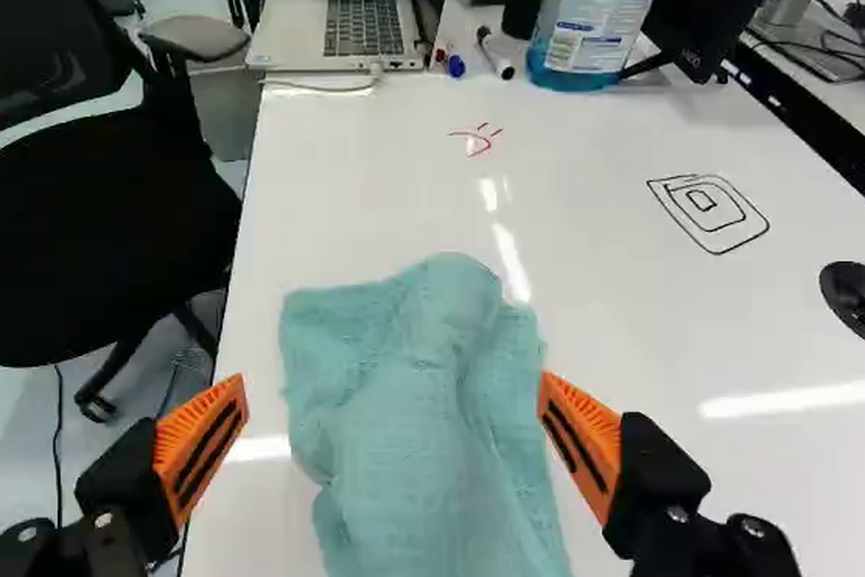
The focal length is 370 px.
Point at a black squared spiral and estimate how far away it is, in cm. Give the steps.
Pixel: (708, 213)
Edges: (677, 176), (744, 243)
Span in pixels = √((744 − 677)² + (243 − 176)²) = 95 px
Physical span ≈ 8.8 cm
Distance from the camera = focal length × physical span ÷ span in pixels = 370 × 8.8 ÷ 95 = 34.3 cm
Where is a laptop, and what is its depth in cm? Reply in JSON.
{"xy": [346, 20], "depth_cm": 52.4}
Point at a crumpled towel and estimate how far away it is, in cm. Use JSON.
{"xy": [425, 426], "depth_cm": 17.3}
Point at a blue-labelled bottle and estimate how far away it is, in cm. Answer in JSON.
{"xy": [593, 8], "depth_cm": 37.7}
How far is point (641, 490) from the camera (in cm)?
10.4
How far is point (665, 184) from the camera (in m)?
0.357
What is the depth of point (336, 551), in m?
0.184
